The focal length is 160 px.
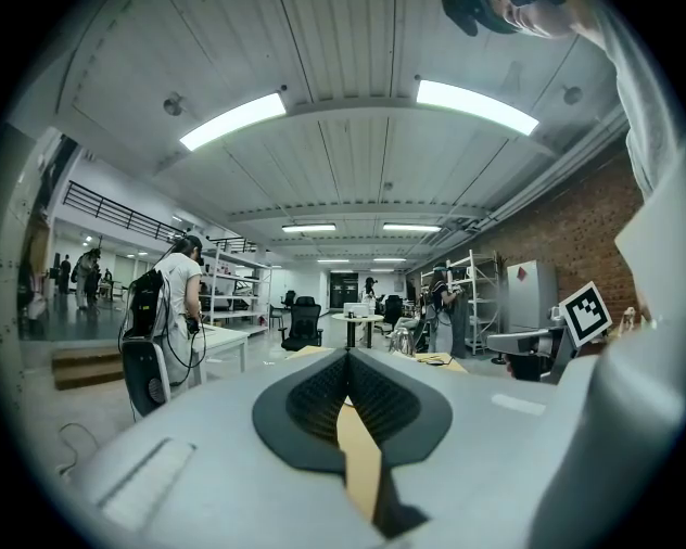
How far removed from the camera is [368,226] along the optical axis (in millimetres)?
3995

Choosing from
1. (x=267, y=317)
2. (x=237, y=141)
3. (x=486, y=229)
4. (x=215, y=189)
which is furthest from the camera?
(x=267, y=317)

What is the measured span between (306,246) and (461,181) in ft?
14.152

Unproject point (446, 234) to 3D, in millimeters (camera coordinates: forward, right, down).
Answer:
(3533, 2522, -962)

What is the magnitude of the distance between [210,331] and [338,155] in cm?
240.0

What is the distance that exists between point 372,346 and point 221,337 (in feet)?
10.105

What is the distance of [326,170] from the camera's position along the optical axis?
6.945ft

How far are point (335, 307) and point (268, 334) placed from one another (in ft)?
7.886

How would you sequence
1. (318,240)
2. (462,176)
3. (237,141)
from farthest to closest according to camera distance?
1. (318,240)
2. (462,176)
3. (237,141)

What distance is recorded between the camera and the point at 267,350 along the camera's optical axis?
2.901 m

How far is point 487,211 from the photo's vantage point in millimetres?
2619

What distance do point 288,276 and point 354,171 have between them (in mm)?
4251

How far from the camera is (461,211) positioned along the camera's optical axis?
106.54 inches

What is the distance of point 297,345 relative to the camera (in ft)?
7.155

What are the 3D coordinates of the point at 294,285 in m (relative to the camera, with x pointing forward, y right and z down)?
(5.420, -1.637, 0.388)

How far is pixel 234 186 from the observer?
7.581 ft

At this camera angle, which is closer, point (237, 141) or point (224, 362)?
point (237, 141)

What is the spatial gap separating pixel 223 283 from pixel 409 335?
4016 mm

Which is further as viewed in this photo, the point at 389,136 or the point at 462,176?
the point at 462,176

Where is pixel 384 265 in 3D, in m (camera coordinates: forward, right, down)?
(5.450, 1.420, -0.314)

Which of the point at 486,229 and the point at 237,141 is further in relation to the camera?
the point at 486,229

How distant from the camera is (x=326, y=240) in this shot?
4892mm

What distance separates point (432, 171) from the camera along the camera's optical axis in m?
1.964
